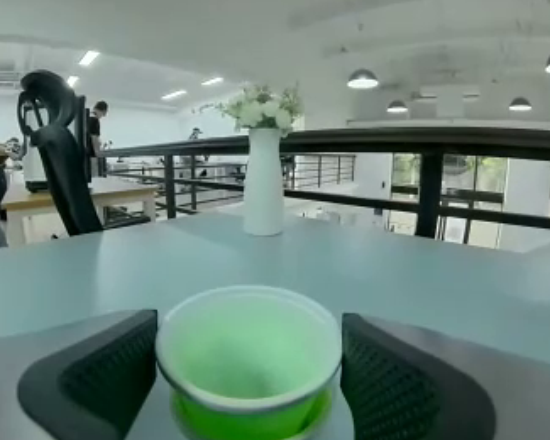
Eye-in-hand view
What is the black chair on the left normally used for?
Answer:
It is used for sitting on, usually while working at a desk.
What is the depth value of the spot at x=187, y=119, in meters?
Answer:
6.332
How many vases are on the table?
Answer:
One
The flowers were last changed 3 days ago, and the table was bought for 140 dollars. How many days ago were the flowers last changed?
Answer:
The flowers were last changed 3 days ago.
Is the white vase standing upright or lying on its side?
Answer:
Standing upright
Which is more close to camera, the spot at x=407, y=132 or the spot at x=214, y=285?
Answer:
spot at x=214, y=285
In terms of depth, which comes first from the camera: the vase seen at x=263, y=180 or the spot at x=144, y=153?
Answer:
vase seen at x=263, y=180
